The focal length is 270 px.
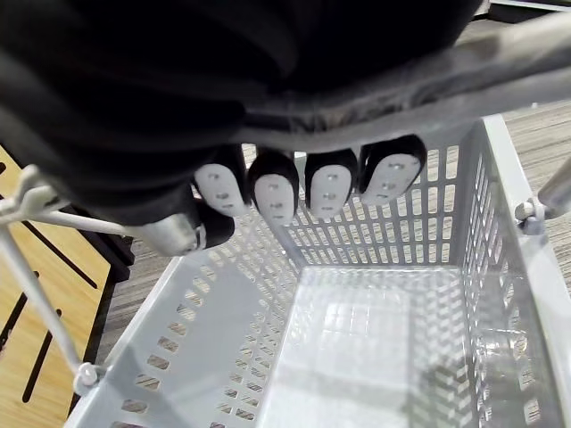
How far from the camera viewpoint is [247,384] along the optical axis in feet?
0.958

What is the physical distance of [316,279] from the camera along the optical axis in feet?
1.291

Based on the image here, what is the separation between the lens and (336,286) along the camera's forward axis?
1.232 ft

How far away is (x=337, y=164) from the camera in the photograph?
8.1cm

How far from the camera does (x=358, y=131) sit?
6.2 cm

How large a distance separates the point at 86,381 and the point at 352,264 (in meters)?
0.314

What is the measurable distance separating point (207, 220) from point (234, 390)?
24.3cm

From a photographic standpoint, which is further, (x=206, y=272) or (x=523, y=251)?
(x=206, y=272)

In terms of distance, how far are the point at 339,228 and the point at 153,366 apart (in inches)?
9.51

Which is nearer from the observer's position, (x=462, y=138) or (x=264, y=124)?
(x=264, y=124)

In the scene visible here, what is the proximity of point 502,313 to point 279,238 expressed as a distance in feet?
0.814

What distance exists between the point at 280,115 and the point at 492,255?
0.610 ft

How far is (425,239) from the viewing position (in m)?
0.310

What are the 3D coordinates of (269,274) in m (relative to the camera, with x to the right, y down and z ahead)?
(-0.011, 0.064, 0.347)

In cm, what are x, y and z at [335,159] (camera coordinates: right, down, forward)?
(1.7, -2.0, 8.1)

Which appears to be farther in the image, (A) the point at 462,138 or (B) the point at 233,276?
(B) the point at 233,276

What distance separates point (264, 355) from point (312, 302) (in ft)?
0.311

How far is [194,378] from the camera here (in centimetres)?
23.1

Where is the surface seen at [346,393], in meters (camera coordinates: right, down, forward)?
(0.076, 0.188, 0.299)

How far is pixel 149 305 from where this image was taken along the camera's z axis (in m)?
0.205

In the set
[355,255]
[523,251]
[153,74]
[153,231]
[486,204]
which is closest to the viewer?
[153,74]

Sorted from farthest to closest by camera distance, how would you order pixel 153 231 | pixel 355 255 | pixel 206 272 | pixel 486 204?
pixel 355 255
pixel 206 272
pixel 486 204
pixel 153 231

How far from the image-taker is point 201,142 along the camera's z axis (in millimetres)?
63
